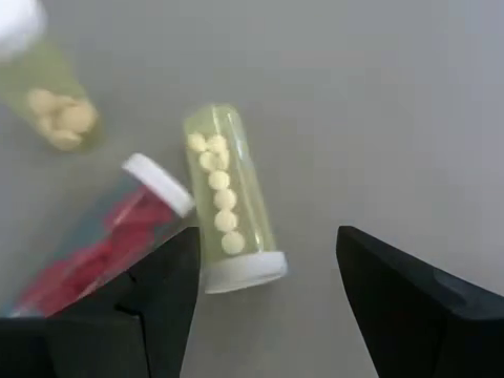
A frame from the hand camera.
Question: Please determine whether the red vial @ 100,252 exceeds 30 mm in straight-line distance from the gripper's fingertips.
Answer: yes

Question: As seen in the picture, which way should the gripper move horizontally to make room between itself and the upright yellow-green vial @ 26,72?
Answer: right

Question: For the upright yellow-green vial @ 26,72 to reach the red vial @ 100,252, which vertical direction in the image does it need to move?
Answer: down

